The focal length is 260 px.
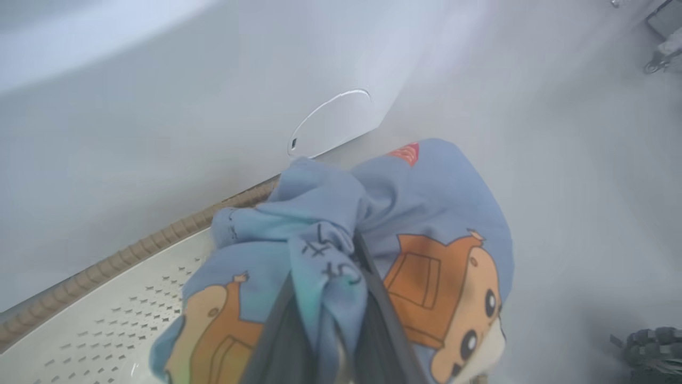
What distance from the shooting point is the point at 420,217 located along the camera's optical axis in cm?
10.8

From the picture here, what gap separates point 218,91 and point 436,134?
330 mm

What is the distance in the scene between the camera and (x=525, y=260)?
0.34 m

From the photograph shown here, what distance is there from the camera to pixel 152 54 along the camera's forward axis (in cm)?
10.6

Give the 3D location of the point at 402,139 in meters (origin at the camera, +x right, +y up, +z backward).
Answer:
(0.093, 0.070, -0.381)

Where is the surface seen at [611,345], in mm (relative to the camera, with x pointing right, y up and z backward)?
(355, -204, -311)

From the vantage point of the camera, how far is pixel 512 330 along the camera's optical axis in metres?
0.31

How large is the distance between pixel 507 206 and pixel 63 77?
1.458ft

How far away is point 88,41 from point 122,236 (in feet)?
0.48

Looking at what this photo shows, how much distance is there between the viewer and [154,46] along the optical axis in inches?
4.08

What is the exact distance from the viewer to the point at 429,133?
390 millimetres

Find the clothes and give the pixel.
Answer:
(437, 213)

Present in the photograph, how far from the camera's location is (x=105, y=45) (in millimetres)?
94

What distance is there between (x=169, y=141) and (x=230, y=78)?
0.169 ft

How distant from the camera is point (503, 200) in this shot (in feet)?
1.21
